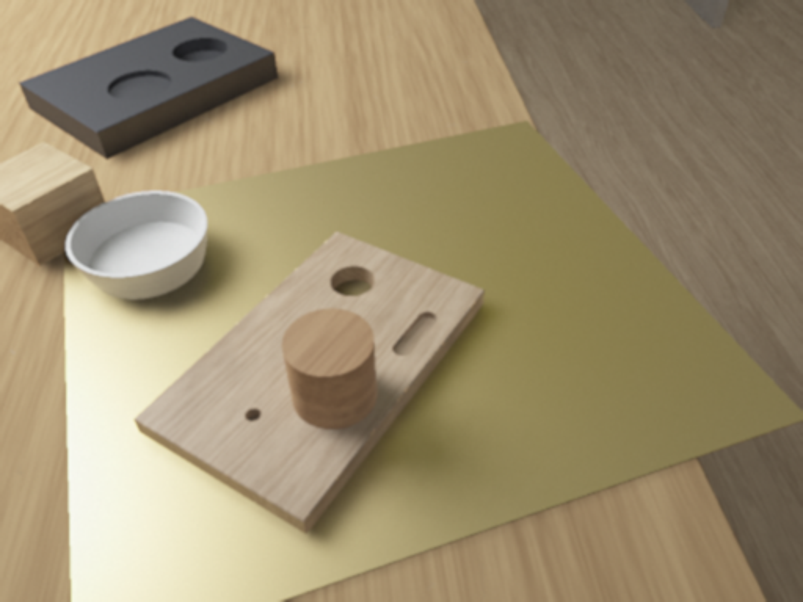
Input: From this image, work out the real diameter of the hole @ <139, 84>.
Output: 4.7 centimetres
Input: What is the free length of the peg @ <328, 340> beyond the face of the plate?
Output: 3.7 centimetres
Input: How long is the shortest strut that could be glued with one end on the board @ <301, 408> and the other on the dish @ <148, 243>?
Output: 5.1 centimetres
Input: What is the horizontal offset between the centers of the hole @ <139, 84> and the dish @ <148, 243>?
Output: 18.4 centimetres
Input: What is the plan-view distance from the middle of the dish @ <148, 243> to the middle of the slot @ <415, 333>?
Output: 17.3 centimetres
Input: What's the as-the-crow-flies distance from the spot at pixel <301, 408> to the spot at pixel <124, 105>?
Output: 31.3 centimetres
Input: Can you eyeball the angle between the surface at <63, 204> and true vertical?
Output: 0 deg
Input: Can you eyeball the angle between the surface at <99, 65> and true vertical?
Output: 90 deg
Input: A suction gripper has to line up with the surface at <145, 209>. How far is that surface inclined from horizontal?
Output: 75 deg
